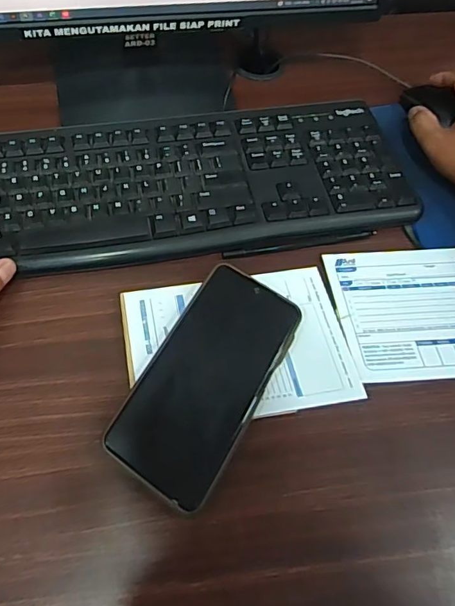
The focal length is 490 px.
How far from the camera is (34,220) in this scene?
15.49 inches

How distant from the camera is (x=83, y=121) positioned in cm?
46.7

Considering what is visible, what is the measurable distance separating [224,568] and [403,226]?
0.31 m

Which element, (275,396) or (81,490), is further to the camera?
(275,396)

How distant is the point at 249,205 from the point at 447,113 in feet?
0.77

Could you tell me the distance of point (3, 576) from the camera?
32.3 cm

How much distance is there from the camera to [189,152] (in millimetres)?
442

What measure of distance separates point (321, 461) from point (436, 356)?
0.12 meters

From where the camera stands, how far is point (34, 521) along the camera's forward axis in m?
0.34

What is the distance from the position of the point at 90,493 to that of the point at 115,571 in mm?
44

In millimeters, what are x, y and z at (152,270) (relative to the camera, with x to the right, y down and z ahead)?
(-65, -31, 405)

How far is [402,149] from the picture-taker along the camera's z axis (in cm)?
50.9

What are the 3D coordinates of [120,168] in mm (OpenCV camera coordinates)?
(-100, -127, 424)

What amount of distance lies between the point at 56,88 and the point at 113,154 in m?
0.13

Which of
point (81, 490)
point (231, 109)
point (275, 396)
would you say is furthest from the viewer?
point (231, 109)

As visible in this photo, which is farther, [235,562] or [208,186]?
[208,186]

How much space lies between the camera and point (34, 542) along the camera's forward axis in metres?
0.33

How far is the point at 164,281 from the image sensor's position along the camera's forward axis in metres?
0.40

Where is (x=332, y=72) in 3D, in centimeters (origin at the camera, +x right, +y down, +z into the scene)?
(12.1, -27.3, 54.4)

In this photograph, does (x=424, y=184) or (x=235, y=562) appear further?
(x=424, y=184)

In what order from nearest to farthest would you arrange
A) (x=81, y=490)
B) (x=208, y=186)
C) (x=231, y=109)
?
(x=81, y=490), (x=208, y=186), (x=231, y=109)

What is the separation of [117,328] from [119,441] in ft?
0.27

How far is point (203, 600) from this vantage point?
0.34 metres
